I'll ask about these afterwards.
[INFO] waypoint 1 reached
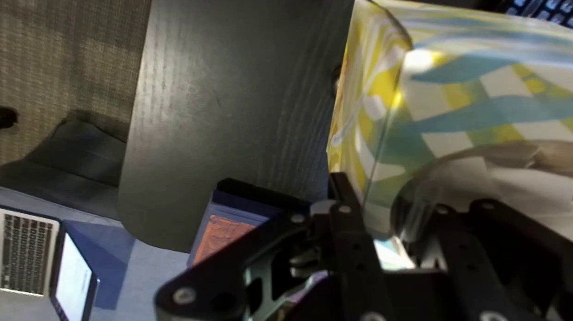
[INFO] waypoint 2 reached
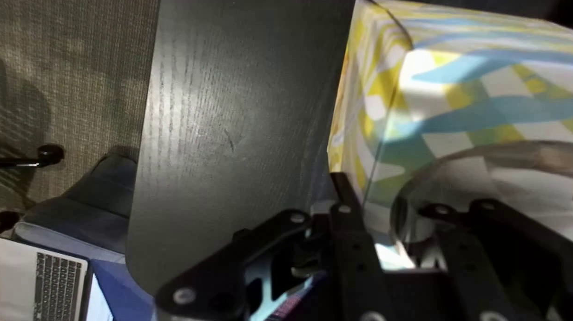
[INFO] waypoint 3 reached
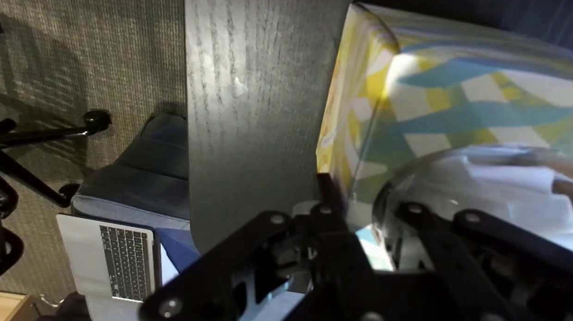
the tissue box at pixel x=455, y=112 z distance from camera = 0.117 m
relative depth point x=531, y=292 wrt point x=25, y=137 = -0.950 m
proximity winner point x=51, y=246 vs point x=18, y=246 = point x=18, y=246
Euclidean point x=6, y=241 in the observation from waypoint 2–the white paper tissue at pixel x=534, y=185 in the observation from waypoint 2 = 1.063 m
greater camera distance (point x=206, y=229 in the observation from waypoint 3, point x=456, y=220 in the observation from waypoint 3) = point x=206, y=229 in the observation from waypoint 3
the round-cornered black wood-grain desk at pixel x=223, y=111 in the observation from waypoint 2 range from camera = 0.395 m
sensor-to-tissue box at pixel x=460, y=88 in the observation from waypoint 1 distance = 0.111 m
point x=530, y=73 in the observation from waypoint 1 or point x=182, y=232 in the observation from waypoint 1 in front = point x=530, y=73 in the observation from waypoint 1
